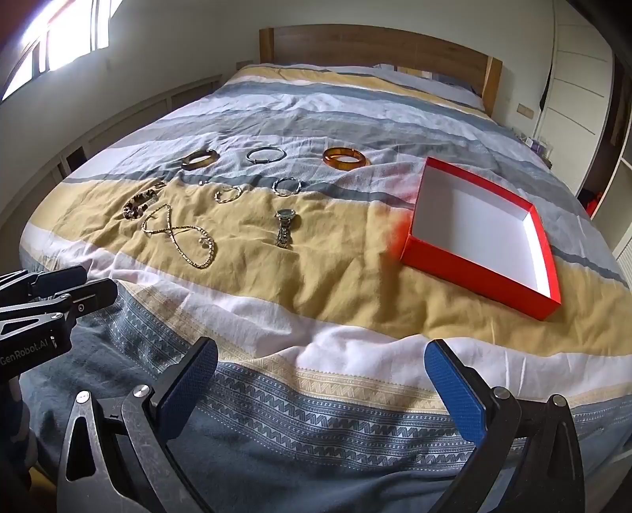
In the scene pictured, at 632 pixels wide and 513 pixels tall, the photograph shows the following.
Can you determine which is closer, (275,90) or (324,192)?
(324,192)

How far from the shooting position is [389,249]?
242 millimetres

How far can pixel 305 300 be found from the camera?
20.8cm

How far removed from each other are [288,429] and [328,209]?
0.240m

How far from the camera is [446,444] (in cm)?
12.4

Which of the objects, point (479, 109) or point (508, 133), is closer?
point (508, 133)

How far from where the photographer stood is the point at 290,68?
1.172 metres

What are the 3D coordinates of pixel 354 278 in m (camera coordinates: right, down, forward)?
(0.030, 0.008, 0.215)

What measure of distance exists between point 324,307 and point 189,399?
0.147m

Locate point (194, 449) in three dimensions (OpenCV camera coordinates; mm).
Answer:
(-90, 129, 121)

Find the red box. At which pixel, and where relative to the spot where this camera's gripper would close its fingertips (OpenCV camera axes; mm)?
(479, 272), offset (149, -34, 67)

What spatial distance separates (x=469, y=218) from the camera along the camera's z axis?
29.8 centimetres

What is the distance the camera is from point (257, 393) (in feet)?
0.490

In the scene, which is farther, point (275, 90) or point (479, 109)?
point (479, 109)

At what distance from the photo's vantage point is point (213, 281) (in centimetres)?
21.3

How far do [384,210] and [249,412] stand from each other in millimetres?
260

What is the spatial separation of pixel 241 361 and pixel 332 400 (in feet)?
0.229

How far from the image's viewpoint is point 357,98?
78.6cm
